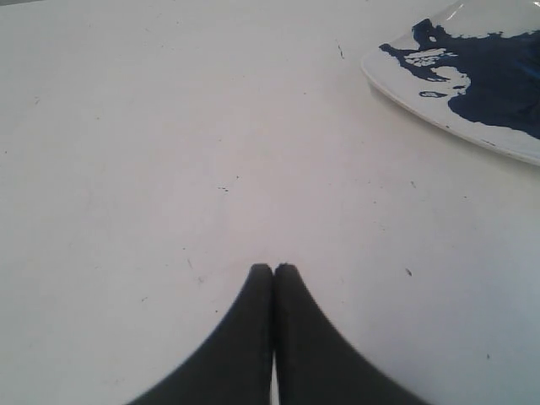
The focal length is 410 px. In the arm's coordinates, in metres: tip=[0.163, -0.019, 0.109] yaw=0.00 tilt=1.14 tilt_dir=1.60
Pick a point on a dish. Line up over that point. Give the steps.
Dish: pixel (506, 147)
Going straight down, the gripper lands: below the picture
Offset right in the picture ≈ 0.161 m
Offset up in the picture ≈ 0.167 m
Picture right, in the arm's axes = (cos(yaw), sin(yaw)) = (cos(0.00), sin(0.00)) = (1.000, 0.000)
Picture up, in the arm's axes = (-sin(yaw), cos(yaw)) = (0.000, 1.000)
Move = offset right × picture right + offset up × picture up = 0.161 × (1.000, 0.000) + 0.167 × (0.000, 1.000) = (0.161, 0.167) m
Target = tip + move = (0.163, -0.019) + (0.161, 0.167) = (0.324, 0.148) m
Distance to move = √(0.161² + 0.167²) = 0.232 m
Lined up before the move (within 0.02 m)? 0.232 ≥ 0.02, so no
